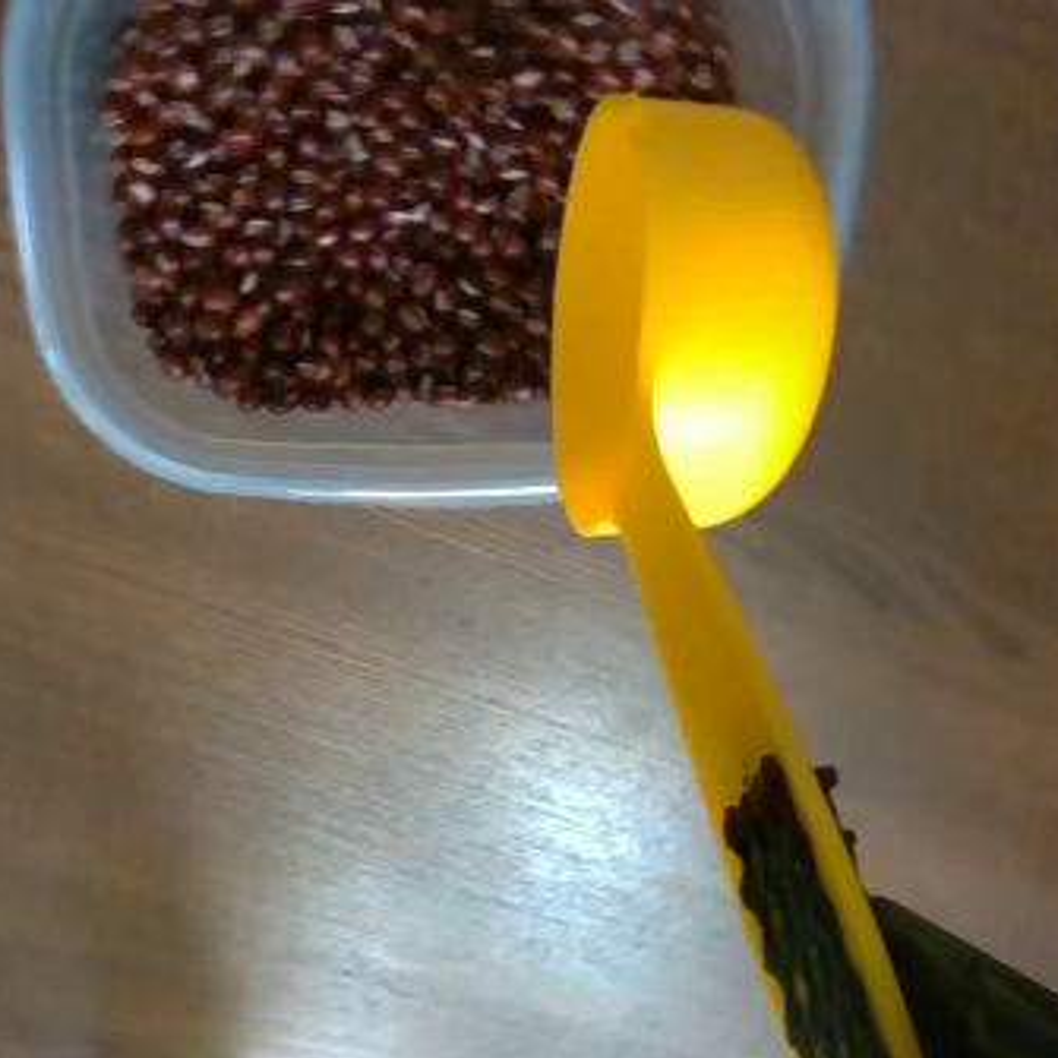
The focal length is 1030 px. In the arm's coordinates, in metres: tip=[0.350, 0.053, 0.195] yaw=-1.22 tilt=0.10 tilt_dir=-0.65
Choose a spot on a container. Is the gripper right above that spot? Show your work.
Container: at (405, 456)
Spot straight below the gripper: (329, 505)
Offset right in the image ≈ 0.016 m
Offset up in the image ≈ 0.010 m
Image right, in the arm's axes = (cos(yaw), sin(yaw)) = (cos(-1.22), sin(-1.22)) = (0.344, -0.939)
Image up, in the arm's axes = (-sin(yaw), cos(yaw)) = (0.939, 0.344)
Move = offset right * image right + offset up * image up = 0.016 * (0.344, -0.939) + 0.010 * (0.939, 0.344) = (0.015, -0.012) m
New position = tip + move = (0.350, 0.053) + (0.015, -0.012) = (0.365, 0.041) m
Distance to move = sqrt(0.015^2 + (-0.012)^2) = 0.019 m
Lined up (within 0.02 m)? 0.019 < 0.02, so yes
